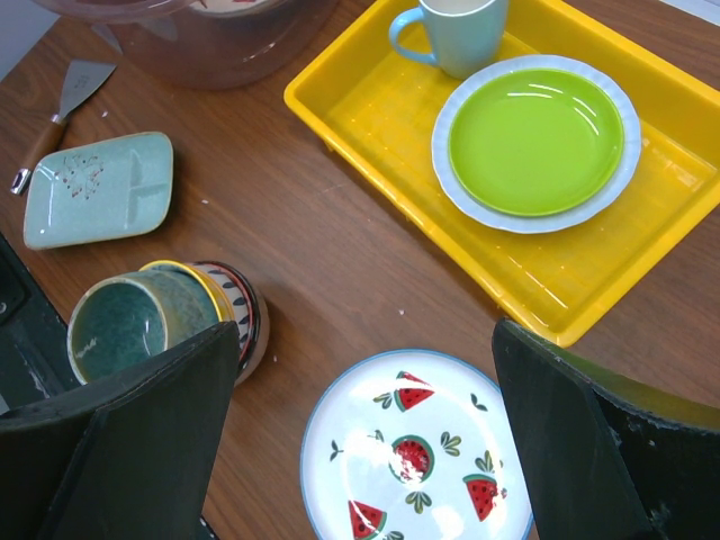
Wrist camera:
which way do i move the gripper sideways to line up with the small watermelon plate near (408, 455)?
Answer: Right
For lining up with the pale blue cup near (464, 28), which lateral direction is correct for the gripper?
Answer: Right
